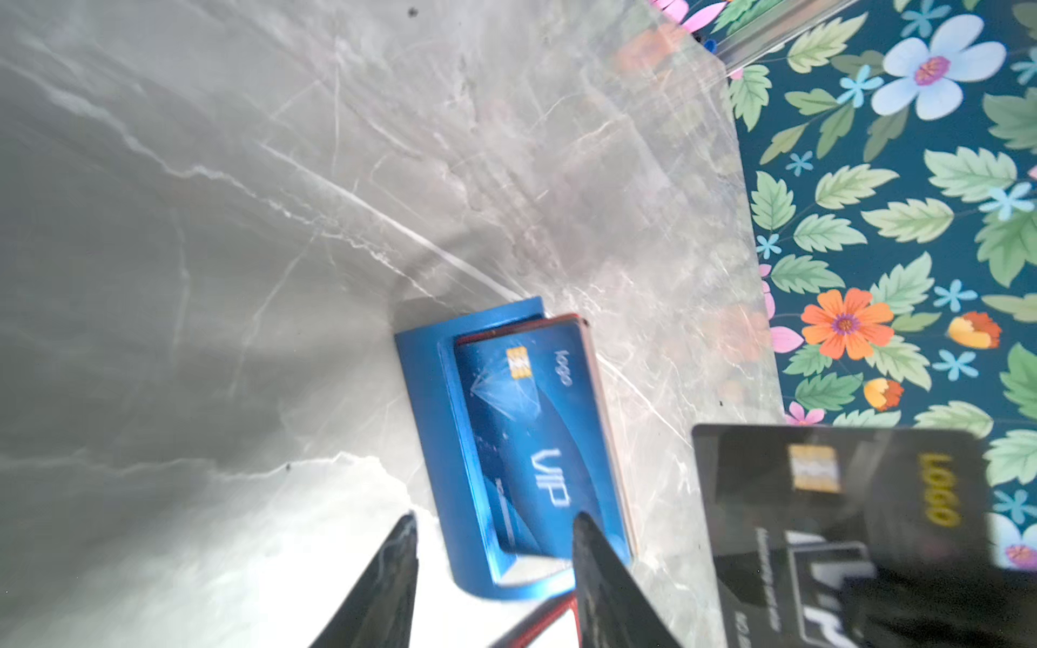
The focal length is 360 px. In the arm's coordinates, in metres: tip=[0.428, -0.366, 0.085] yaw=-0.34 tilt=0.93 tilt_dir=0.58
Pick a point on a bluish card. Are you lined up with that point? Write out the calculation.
Bluish card: at (527, 370)
Going straight down, the gripper lands at: (403, 491)
Error right in the picture ≈ 0.022 m
Error up in the picture ≈ 0.043 m
Picture right, in the arm's axes = (cos(yaw), sin(yaw)) = (cos(-0.34), sin(-0.34)) = (0.943, -0.333)
Picture up, in the arm's axes = (-sin(yaw), cos(yaw)) = (0.333, 0.943)
Move = error right · picture right + error up · picture up = 0.022 · (0.943, -0.333) + 0.043 · (0.333, 0.943) = (0.035, 0.033) m
New position = tip + move = (0.428, -0.366) + (0.035, 0.033) = (0.463, -0.333) m
Length of the move = √(0.035² + 0.033²) = 0.048 m
Lined up (within 0.02 m)? 0.048 ≥ 0.02, so no
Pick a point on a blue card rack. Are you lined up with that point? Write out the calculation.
Blue card rack: at (480, 563)
Going straight down, the gripper lands at: (403, 491)
Error right in the picture ≈ 0.025 m
Error up in the picture ≈ -0.025 m
Picture right, in the arm's axes = (cos(yaw), sin(yaw)) = (cos(-0.34), sin(-0.34)) = (0.943, -0.333)
Picture up, in the arm's axes = (-sin(yaw), cos(yaw)) = (0.333, 0.943)
Move = error right · picture right + error up · picture up = 0.025 · (0.943, -0.333) + (-0.025) · (0.333, 0.943) = (0.015, -0.032) m
New position = tip + move = (0.428, -0.366) + (0.015, -0.032) = (0.443, -0.398) m
Length of the move = √(0.015² + (-0.032)²) = 0.035 m
Lined up (within 0.02 m)? 0.035 ≥ 0.02, so no
